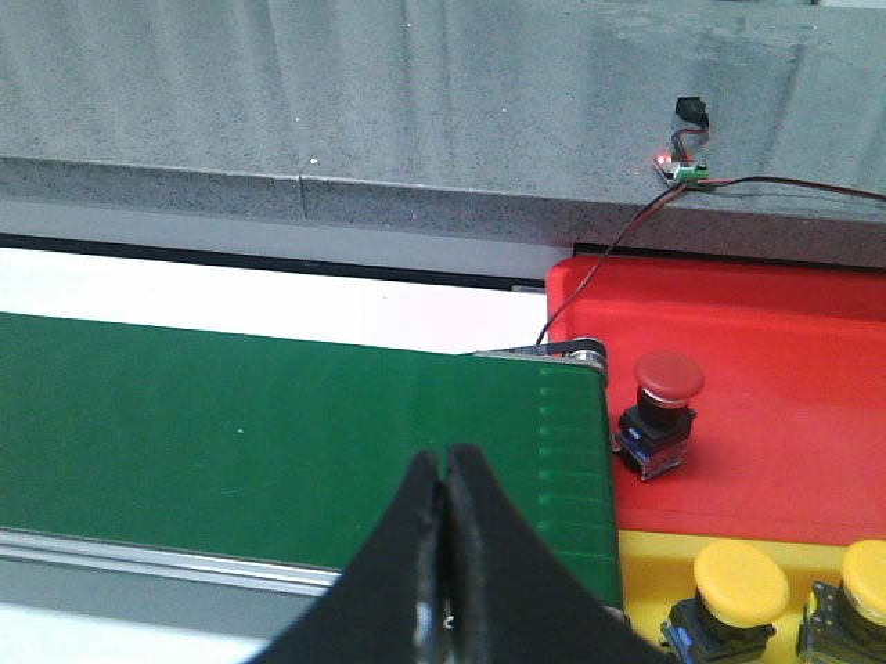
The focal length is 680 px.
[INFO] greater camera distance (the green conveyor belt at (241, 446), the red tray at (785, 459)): the red tray
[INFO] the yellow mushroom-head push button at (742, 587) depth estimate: 0.28 m
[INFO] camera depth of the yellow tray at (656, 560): 0.35 m
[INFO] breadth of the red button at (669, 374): 0.04 m
